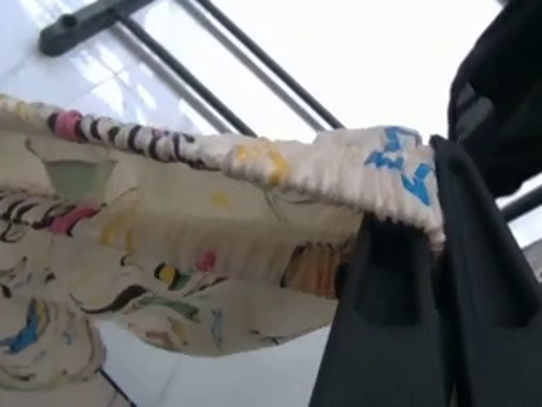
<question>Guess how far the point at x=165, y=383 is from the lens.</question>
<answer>90.8 cm</answer>
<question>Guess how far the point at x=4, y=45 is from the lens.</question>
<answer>102.9 cm</answer>
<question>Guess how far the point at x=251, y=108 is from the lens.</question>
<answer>111.9 cm</answer>
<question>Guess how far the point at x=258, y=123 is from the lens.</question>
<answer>110.8 cm</answer>
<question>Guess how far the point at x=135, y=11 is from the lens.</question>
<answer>112.3 cm</answer>
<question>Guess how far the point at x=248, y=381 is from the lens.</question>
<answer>93.8 cm</answer>
